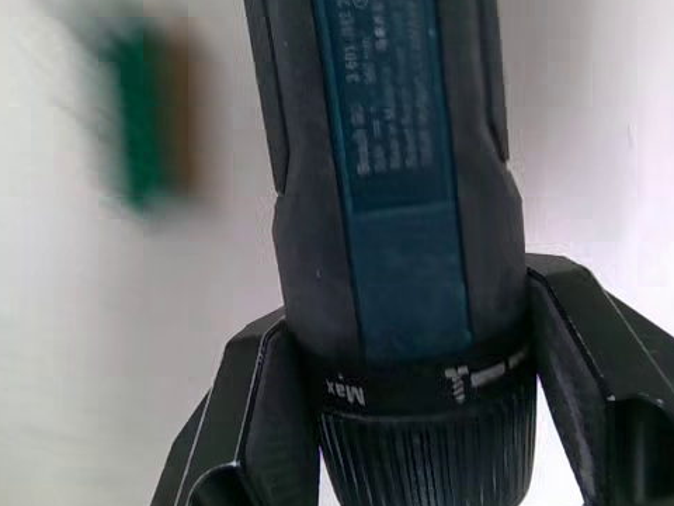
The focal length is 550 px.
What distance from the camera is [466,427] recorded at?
0.076 metres

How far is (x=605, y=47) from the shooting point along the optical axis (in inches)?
4.32

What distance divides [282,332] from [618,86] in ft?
0.285

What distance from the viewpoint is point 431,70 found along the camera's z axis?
0.216 ft

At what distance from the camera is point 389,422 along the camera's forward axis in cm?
7.7

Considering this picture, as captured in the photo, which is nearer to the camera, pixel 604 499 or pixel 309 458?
pixel 604 499

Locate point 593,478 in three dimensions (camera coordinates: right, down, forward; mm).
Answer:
(32, 28, 65)

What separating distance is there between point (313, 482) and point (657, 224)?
9.3 cm

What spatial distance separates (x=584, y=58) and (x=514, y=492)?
0.284 ft

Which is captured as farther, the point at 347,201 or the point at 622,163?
the point at 622,163

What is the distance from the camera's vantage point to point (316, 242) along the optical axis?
7.3 centimetres

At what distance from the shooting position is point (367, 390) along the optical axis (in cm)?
7.6

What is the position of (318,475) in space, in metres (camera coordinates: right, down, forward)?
(-0.003, 0.035, 0.087)

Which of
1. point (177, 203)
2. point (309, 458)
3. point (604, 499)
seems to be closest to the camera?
point (604, 499)

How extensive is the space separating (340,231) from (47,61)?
12.0cm

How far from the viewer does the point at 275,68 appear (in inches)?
2.81

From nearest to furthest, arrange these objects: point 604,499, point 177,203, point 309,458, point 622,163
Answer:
point 604,499 → point 309,458 → point 622,163 → point 177,203

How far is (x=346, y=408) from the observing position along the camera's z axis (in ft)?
0.259

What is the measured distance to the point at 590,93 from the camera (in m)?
0.113

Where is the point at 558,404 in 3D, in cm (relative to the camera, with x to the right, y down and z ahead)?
(3.2, 2.2, 7.6)

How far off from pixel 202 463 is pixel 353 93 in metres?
0.047

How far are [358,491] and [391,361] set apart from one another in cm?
2.5
